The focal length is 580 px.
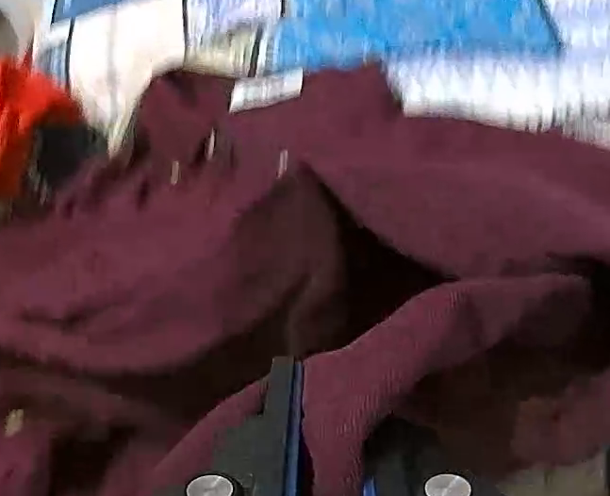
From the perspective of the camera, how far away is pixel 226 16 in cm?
63.2

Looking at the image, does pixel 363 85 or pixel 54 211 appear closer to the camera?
pixel 363 85

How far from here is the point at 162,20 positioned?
0.679 m

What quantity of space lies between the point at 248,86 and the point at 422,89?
13.4 cm

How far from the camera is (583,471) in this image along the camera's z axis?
0.694 feet

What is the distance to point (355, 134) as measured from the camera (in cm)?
37.8

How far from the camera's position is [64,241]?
1.379 feet

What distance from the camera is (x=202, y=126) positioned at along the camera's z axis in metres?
0.413

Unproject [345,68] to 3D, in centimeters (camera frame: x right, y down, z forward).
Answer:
(2.9, -13.1, 41.3)

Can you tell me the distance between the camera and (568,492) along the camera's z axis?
8.25 inches

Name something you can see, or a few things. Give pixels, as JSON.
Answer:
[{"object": "jacket", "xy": [428, 214]}]

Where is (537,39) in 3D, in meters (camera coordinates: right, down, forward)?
(0.191, -0.171, 0.431)

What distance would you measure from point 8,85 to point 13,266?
0.201 m

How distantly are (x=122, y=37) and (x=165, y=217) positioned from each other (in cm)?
40.7

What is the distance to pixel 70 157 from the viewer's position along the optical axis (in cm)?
54.9

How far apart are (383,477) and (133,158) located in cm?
40.2
